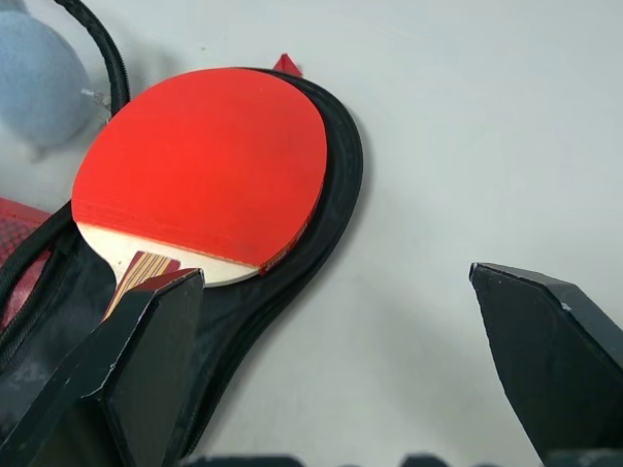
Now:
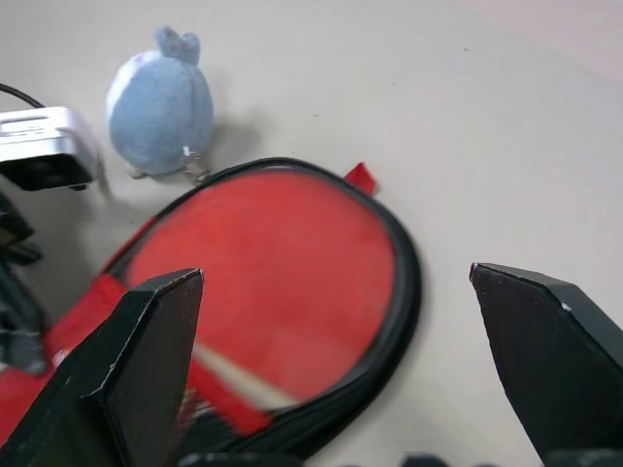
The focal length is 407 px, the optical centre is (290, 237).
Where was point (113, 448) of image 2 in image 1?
on the gripper
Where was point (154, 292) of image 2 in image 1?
on the gripper
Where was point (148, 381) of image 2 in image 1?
on the gripper
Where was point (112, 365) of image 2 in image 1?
on the gripper
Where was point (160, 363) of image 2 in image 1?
on the gripper
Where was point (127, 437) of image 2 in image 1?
on the gripper
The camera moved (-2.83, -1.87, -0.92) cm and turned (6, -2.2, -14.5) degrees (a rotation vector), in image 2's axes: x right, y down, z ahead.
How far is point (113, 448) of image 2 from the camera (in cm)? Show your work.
Same point in image 1: it moves with the camera, so can't triangulate
Estimated depth ≈ 6.1 cm
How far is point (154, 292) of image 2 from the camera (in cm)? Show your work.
Same point in image 1: it moves with the camera, so can't triangulate
Estimated depth ≈ 7.7 cm
